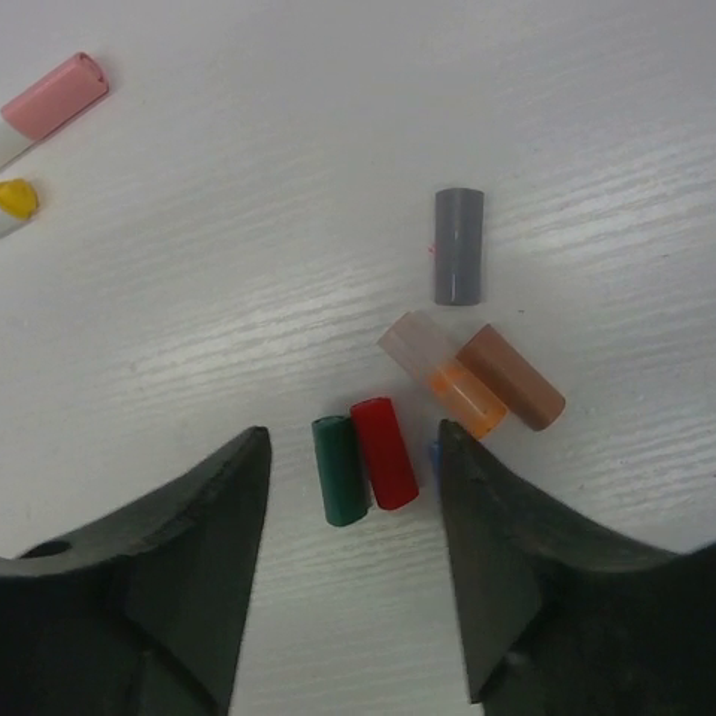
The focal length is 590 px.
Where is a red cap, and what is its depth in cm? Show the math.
Position in the image: (373, 416)
Opposite edges: (367, 400), (401, 507)
Apparent size = √((401 - 367)² + (507 - 400)²) = 112 px
Actual size ≈ 3.2 cm
Distance = focal length × actual size / apparent size = 590 × 3.2 / 112 = 16.9 cm
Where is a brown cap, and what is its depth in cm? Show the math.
Position in the image: (488, 357)
Opposite edges: (472, 340), (553, 421)
Apparent size = √((553 - 472)² + (421 - 340)²) = 115 px
Actual size ≈ 3.0 cm
Distance = focal length × actual size / apparent size = 590 × 3.0 / 115 = 15.4 cm
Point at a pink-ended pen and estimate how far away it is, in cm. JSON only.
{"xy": [75, 85], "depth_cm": 17.2}
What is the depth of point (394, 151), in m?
0.163
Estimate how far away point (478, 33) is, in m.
0.155
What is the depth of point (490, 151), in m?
0.158
